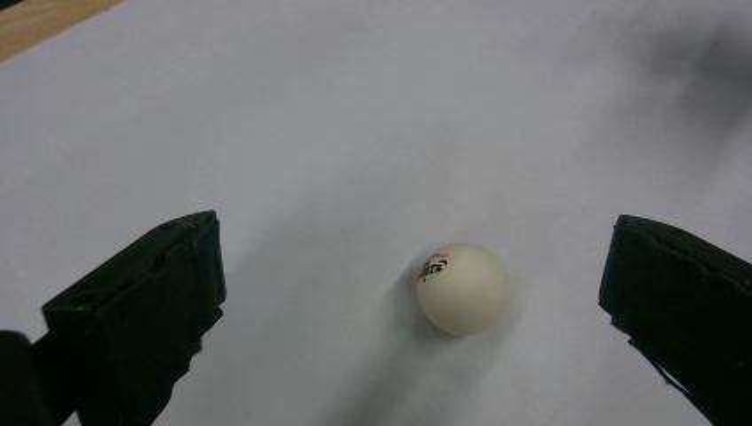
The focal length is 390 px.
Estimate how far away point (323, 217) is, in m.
0.210
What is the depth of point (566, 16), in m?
0.313
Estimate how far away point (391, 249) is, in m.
0.202
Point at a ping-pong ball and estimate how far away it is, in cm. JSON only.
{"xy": [463, 288], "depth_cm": 15.4}
